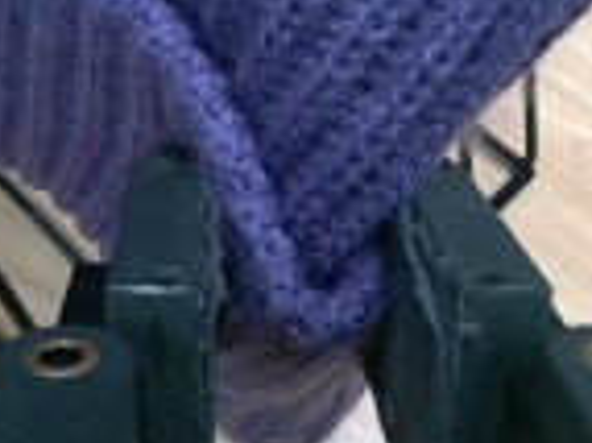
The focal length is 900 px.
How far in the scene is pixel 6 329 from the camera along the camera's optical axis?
0.249 m

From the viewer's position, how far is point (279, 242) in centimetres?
8.4

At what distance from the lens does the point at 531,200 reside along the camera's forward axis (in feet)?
0.951

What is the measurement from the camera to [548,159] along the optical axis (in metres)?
0.296

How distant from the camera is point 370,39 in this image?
7.3 centimetres

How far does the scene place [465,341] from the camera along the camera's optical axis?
73 millimetres

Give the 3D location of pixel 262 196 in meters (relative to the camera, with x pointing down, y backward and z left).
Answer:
(-0.002, -0.083, 0.003)

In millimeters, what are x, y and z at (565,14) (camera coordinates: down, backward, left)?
(-17, -73, -21)

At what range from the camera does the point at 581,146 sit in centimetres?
30.0

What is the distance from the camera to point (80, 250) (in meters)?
0.260

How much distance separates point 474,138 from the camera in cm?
29.5
